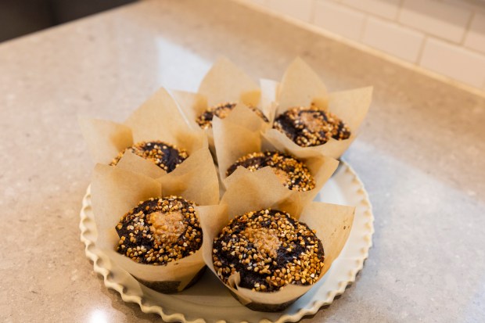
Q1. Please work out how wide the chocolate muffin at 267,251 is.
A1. Approx. 0.069 m.

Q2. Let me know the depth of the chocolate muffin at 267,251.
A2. Approx. 0.421 m.

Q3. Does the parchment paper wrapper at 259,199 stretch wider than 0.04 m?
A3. Yes.

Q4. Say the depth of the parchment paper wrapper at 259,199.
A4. Approx. 0.452 m.

